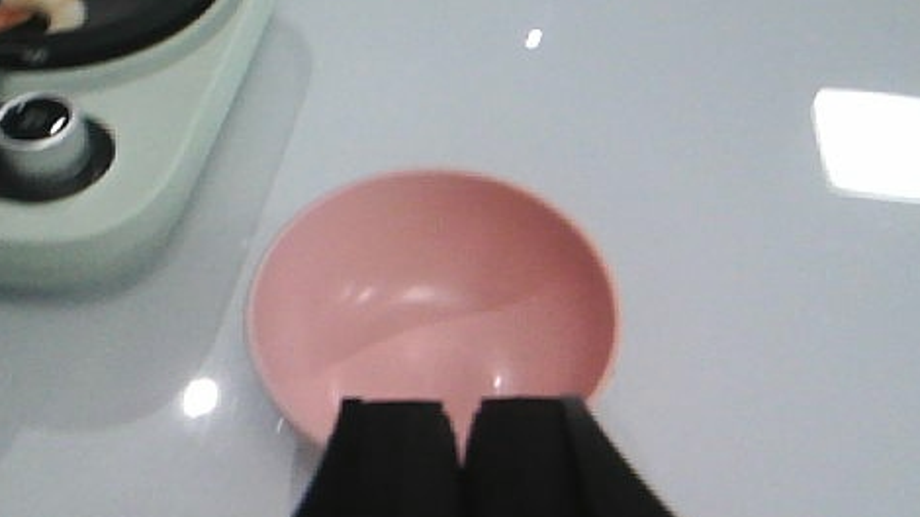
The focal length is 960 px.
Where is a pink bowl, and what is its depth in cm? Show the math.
Position in the image: (443, 286)
Edge pixels: (249, 305), (615, 310)
Size in the image = √((615 - 249)² + (310 - 305)²) = 366 px
Physical size ≈ 13.6 cm
Depth = focal length · physical size / size in the image = 960 · 13.6 / 366 = 35.7 cm
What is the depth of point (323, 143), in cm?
48.4
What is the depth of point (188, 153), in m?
0.395
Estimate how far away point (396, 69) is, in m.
0.531
